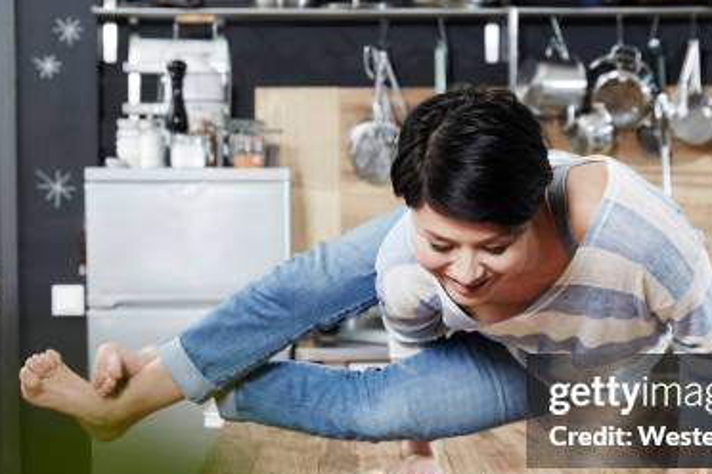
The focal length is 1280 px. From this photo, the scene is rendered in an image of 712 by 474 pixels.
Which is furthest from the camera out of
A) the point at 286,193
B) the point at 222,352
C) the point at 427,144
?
the point at 286,193

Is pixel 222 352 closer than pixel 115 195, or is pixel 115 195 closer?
pixel 222 352

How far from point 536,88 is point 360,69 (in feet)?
1.83

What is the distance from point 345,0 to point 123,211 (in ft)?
2.93

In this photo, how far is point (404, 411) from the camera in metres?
1.87

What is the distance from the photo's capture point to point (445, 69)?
386 cm

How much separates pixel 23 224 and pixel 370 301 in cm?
218

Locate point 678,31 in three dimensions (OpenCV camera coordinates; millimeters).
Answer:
(1003, -640, 3947)

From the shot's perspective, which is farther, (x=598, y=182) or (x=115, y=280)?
(x=115, y=280)

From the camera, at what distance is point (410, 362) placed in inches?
77.6

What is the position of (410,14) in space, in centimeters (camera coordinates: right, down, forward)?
(16, -64, 371)

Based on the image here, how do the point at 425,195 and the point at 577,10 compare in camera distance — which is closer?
the point at 425,195

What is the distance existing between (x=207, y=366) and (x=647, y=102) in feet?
7.45

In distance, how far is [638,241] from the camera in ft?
5.29

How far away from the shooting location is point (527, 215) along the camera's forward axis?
145 cm

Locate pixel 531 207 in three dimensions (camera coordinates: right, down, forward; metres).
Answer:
(0.20, -0.03, 1.45)

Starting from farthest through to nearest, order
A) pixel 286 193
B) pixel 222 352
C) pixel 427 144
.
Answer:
1. pixel 286 193
2. pixel 222 352
3. pixel 427 144

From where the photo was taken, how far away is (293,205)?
12.9 ft

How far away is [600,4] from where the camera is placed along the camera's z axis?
377 centimetres

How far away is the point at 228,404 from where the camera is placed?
6.30 feet

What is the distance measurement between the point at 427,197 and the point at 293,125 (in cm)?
254

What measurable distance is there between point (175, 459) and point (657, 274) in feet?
6.90

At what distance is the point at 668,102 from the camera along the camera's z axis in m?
3.84
